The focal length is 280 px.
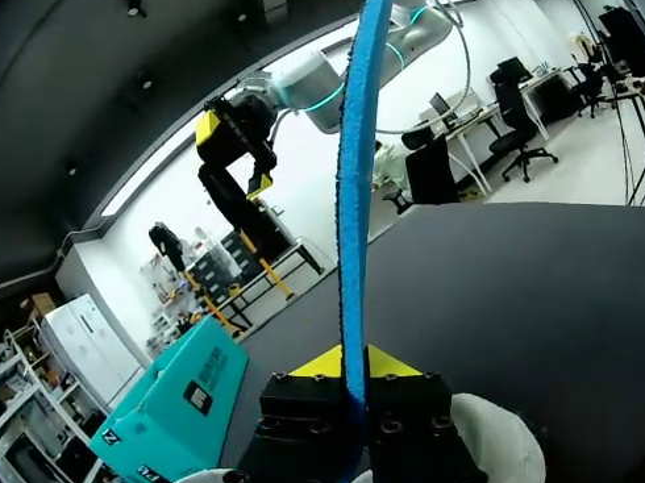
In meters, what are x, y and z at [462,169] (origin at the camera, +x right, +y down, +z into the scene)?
(1.724, -0.913, 3.065)

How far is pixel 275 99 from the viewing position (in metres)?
0.457

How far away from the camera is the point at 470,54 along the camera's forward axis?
2936mm

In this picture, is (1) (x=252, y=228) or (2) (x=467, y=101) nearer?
(1) (x=252, y=228)

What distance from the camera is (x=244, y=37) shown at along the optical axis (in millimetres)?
2519

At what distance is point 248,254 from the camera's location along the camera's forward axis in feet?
8.894

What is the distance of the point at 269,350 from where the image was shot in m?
0.643

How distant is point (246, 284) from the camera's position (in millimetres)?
2675

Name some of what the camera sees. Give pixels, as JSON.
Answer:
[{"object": "insole", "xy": [357, 155]}, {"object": "shoe", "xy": [507, 445]}]

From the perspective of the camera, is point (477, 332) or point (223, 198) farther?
point (223, 198)

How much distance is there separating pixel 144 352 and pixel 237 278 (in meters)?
1.599

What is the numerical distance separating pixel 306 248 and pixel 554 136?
140.26 inches

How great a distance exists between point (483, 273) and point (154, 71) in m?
3.532

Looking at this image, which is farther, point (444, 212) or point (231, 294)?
point (231, 294)

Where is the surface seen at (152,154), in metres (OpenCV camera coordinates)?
(-1.940, -0.952, 2.591)

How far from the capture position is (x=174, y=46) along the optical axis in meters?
2.168

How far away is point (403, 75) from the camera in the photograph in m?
2.980

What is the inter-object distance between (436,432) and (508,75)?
3.595m
